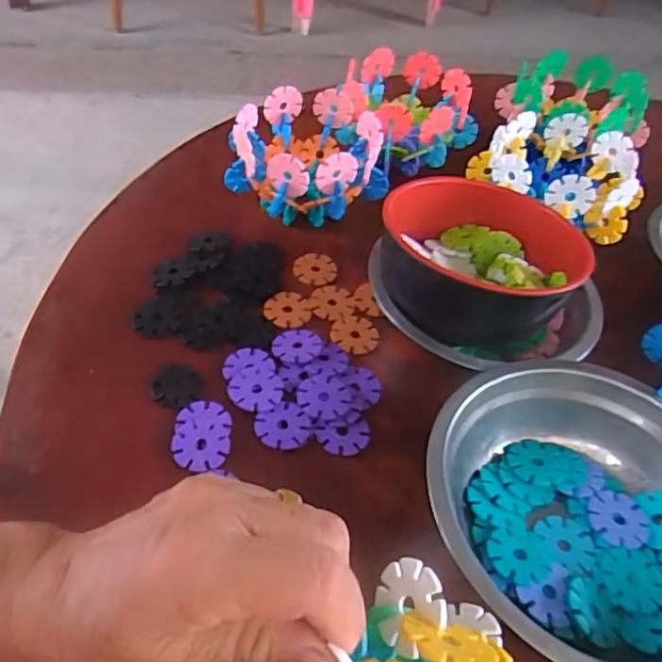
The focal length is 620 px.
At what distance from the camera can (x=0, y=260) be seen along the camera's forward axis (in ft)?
3.646

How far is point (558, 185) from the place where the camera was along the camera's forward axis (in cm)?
43.4

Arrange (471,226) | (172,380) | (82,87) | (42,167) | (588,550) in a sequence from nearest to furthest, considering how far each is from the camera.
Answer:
(588,550) < (172,380) < (471,226) < (42,167) < (82,87)

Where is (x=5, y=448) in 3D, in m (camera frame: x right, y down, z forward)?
(-0.184, 0.066, 0.340)

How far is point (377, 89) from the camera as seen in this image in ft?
1.820

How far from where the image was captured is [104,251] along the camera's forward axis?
44.6 cm

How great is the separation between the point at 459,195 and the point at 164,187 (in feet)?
0.792

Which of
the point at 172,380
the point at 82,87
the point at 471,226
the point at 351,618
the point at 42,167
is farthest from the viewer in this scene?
the point at 82,87

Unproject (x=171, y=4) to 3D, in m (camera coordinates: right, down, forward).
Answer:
(-0.490, -1.004, 1.849)

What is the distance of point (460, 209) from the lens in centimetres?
43.2

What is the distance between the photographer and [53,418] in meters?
0.351

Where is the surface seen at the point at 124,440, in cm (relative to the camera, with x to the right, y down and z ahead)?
(-12.0, 6.3, 35.4)

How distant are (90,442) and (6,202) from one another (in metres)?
1.054

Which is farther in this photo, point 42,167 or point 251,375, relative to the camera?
point 42,167

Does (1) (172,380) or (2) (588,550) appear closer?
(2) (588,550)

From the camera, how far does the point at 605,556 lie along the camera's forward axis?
33.7cm

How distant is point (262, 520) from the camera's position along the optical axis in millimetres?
201

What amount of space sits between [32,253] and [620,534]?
107.8 cm

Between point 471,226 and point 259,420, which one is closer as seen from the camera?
point 259,420

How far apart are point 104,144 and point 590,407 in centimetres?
137.9

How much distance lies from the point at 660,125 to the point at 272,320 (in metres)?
0.441

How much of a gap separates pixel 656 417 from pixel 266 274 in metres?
0.258

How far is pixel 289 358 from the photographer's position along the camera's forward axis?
0.398 meters
